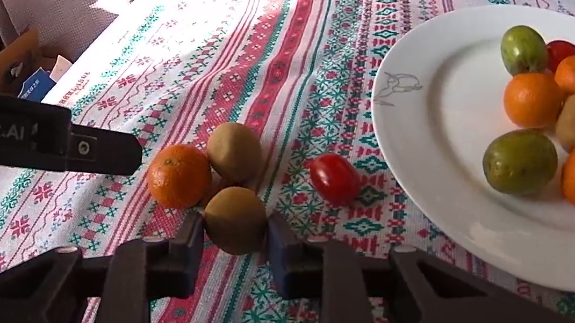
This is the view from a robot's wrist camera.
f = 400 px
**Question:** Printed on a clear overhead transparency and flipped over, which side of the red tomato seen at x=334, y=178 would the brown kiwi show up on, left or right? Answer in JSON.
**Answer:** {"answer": "right"}

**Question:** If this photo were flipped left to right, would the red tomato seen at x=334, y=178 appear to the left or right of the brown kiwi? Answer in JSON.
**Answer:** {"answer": "left"}

